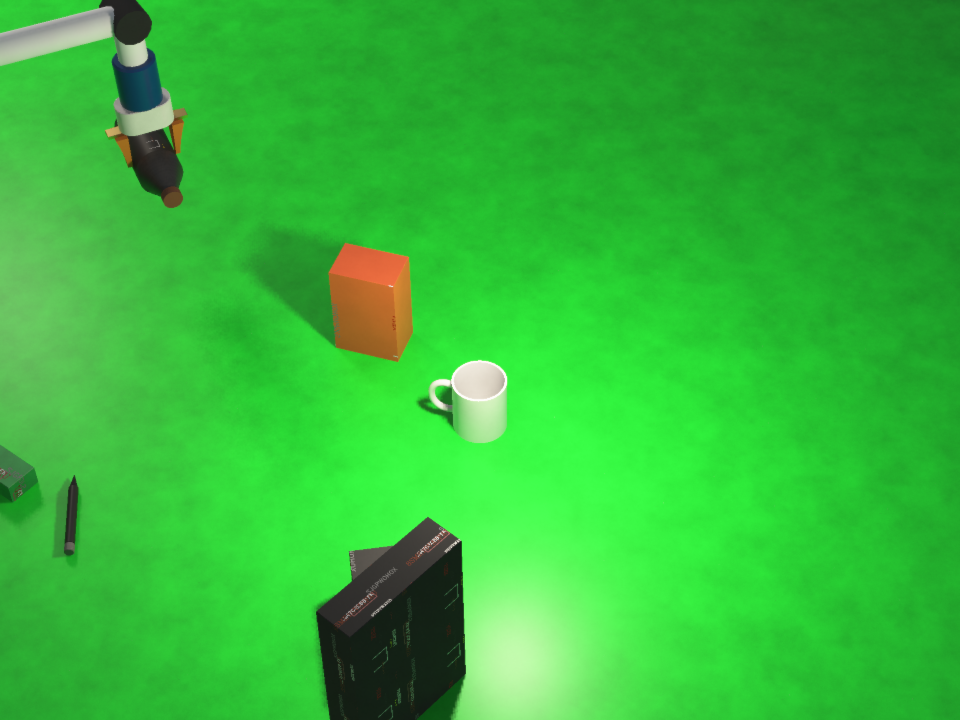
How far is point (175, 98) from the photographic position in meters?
3.251

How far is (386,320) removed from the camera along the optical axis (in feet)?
9.004

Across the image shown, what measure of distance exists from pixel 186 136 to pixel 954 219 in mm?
1291

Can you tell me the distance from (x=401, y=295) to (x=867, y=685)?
0.873 m

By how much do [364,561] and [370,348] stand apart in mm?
454

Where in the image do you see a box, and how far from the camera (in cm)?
[396,630], 219.8 cm

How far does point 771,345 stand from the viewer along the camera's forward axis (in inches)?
110.92

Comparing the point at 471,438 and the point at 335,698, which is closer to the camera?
the point at 335,698

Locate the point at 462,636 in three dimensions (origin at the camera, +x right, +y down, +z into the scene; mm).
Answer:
(-22, 350, 2349)

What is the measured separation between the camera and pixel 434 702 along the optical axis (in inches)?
93.82

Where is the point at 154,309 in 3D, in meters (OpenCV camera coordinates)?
(-0.506, -0.079, 2.888)

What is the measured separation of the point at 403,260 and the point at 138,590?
0.614m

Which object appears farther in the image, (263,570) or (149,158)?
(149,158)

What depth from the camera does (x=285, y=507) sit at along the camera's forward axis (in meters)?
2.611

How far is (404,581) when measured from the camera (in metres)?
2.171

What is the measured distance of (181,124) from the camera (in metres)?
2.750

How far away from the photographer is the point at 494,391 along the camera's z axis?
8.895ft

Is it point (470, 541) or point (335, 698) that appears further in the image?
point (470, 541)
